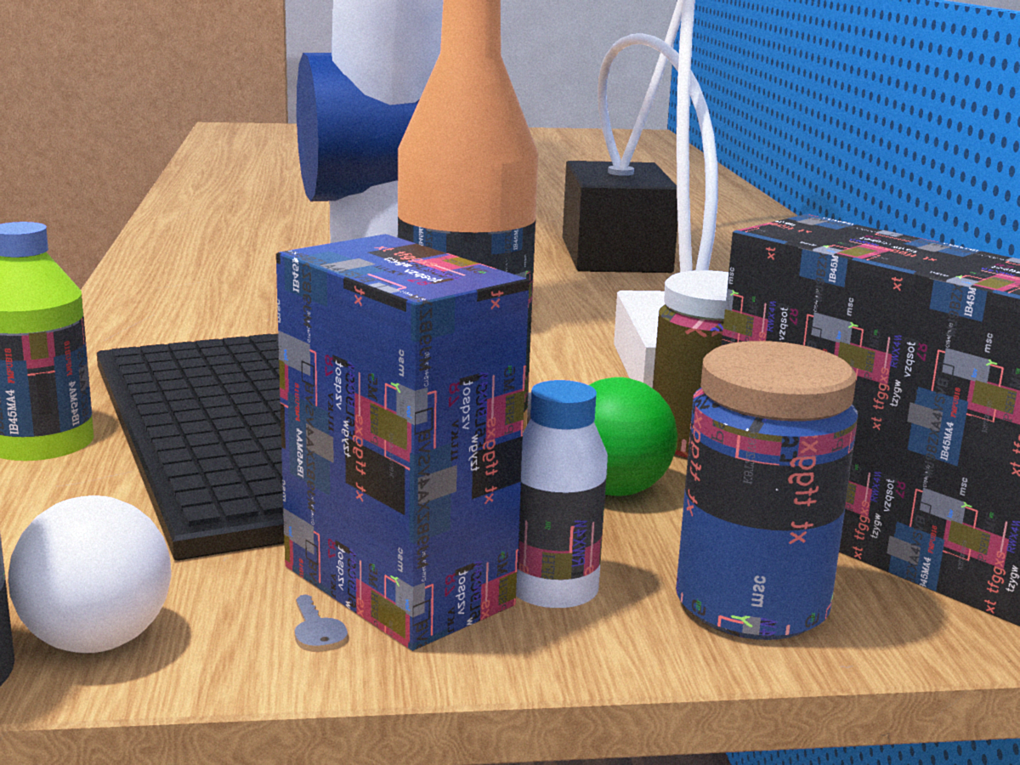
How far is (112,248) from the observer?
3.908 ft

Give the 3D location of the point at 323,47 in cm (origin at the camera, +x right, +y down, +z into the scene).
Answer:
(-44.2, -79.4, 299.3)

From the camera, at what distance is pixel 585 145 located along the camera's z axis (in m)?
1.83

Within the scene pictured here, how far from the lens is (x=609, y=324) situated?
1022 mm

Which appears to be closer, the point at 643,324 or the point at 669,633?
the point at 669,633

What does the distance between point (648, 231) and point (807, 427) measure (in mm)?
643

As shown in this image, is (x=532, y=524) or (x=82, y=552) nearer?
(x=82, y=552)

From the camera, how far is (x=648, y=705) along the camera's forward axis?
53.1 centimetres

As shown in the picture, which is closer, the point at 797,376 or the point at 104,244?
the point at 797,376

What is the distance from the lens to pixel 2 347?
70.9 cm

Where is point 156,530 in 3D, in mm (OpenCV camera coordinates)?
(-153, 64, 547)

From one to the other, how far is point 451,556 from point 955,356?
0.25m

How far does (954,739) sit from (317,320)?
335 mm

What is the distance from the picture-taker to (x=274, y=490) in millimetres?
667

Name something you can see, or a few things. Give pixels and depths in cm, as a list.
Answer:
- keyboard [205, 438]: 73.0 cm
- box [402, 431]: 52.7 cm

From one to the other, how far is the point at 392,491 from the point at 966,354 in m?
0.27

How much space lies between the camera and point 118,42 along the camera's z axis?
2185 millimetres

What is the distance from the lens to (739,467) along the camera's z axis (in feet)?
1.79
